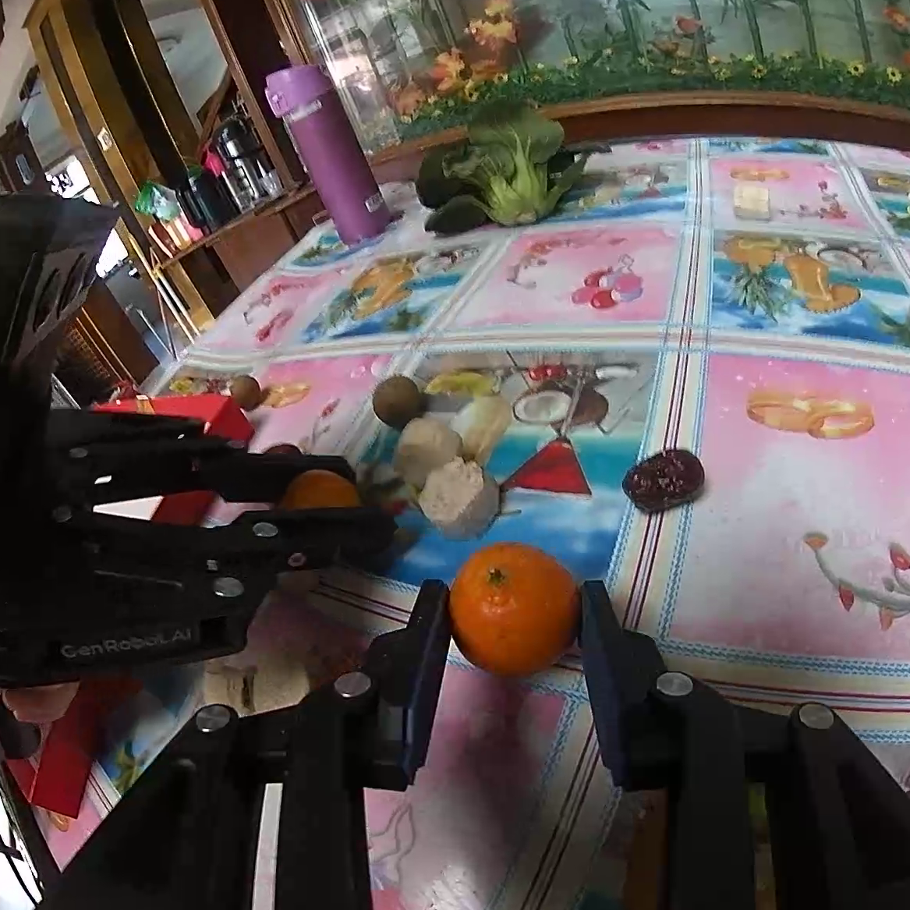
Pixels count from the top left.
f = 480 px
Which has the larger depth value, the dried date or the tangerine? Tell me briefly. I'd go with the dried date.
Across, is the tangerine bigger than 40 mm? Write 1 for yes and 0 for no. 0
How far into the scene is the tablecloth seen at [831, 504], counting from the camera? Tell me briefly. Approximately 134 mm.
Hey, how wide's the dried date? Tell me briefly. That'd be about 19 mm.
